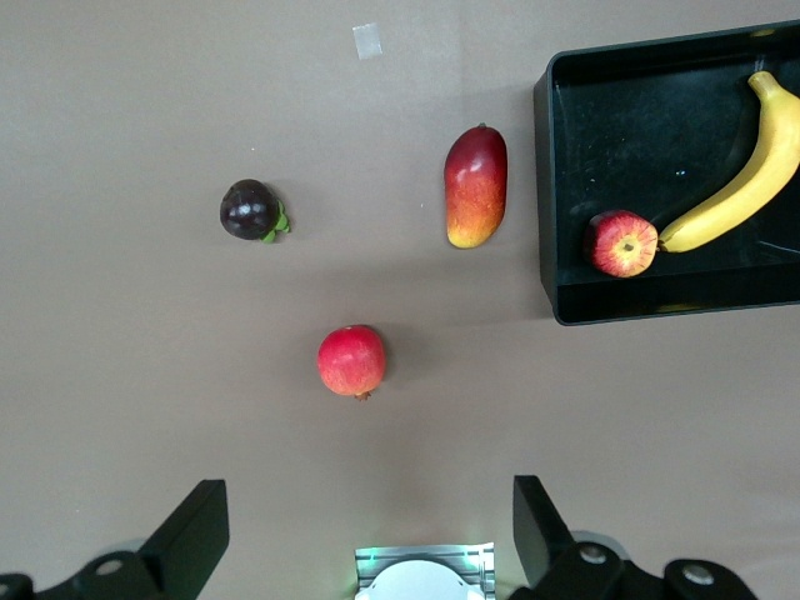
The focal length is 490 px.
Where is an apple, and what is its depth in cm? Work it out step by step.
Pixel: (620, 240)
Opposite edges: (585, 230), (653, 255)
Size in pixels = √((653 - 585)² + (255 - 230)²) = 72 px
Physical size ≈ 7.1 cm
Distance = focal length · physical size / size in pixels = 490 · 7.1 / 72 = 48.3 cm
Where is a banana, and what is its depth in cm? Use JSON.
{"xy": [770, 168], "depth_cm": 44.8}
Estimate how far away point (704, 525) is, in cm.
64.8
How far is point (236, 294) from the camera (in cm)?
57.0
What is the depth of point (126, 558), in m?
0.107
